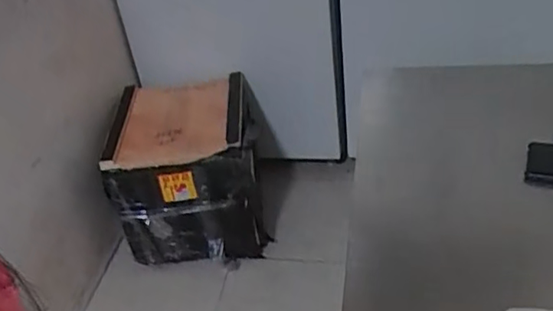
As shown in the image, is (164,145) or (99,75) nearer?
(164,145)

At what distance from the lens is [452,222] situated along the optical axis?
5.335 ft

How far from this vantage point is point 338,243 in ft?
6.125

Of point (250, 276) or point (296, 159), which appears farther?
point (296, 159)

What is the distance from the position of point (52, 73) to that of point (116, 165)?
18.82 inches

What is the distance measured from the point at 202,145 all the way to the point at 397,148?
572 mm

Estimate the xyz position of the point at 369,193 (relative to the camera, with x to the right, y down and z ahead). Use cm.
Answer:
(27.8, 11.3, 175.7)

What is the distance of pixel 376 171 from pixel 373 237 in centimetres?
25.5

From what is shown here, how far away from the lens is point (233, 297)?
1664mm

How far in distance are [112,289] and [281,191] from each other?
0.575 meters

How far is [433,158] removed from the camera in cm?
149.7

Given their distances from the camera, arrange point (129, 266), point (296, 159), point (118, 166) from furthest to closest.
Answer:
1. point (296, 159)
2. point (129, 266)
3. point (118, 166)

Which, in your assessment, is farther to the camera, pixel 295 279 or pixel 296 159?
pixel 296 159

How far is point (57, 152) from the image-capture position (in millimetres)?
1724

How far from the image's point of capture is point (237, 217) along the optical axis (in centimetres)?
169.2

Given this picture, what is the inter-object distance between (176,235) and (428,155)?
74.8 centimetres

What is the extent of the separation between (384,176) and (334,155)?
1.127 feet

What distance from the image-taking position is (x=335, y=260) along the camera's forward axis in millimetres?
1849

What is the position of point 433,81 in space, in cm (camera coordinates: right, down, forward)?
(32.3, -15.2, 121.4)

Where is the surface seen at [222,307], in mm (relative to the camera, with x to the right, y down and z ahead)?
(-150, 422, 1635)

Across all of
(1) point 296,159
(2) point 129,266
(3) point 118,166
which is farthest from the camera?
(1) point 296,159

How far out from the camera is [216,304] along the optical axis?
64.74 inches

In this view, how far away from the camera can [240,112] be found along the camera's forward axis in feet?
6.022
